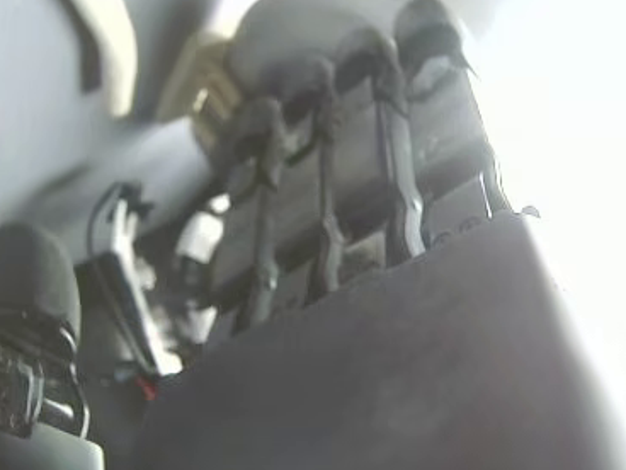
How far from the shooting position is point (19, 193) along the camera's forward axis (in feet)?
1.44

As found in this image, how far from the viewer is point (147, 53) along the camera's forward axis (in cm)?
34.6

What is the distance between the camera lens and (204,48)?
35.5 cm

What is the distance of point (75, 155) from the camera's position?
43.6cm

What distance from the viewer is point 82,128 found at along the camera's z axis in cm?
39.6

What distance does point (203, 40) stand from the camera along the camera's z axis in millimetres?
355

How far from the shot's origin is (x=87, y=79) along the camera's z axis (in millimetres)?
335

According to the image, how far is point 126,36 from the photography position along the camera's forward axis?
28.3cm
